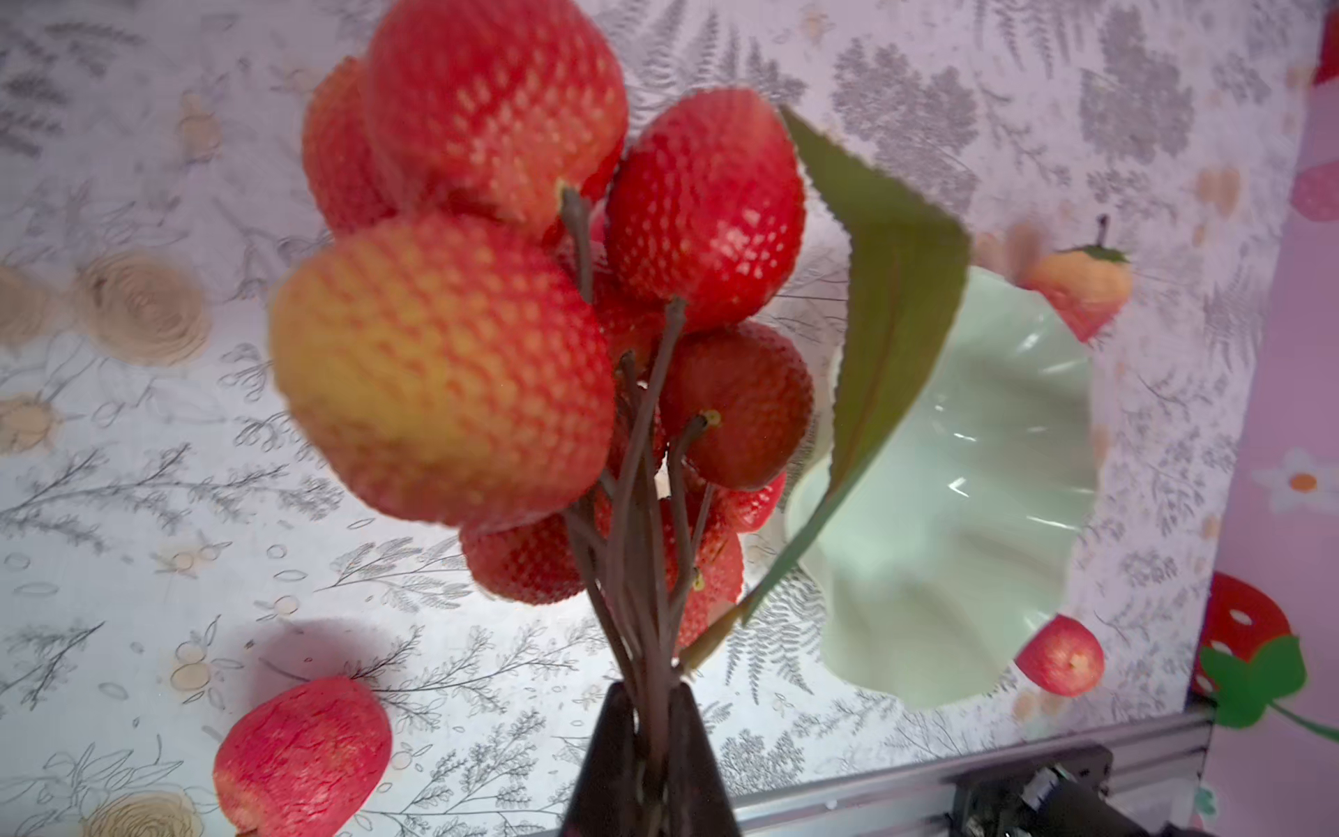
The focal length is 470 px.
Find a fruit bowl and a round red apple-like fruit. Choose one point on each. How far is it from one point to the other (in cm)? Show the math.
Fruit bowl: pixel (936, 562), depth ~ 30.8 cm
Round red apple-like fruit: pixel (1062, 660), depth ~ 33.2 cm
Difference across the image ~ 12.6 cm
Depth difference = 33.2 - 30.8 = 2.4 cm
Total distance = sqrt(difference across the image**2 + depth difference**2) = sqrt(12.6**2 + 2.4**2) = 12.8 cm
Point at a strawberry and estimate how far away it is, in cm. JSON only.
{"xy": [708, 187], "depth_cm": 8.3}
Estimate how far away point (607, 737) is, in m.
0.076
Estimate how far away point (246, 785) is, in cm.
16.0
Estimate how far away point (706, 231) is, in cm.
8.3
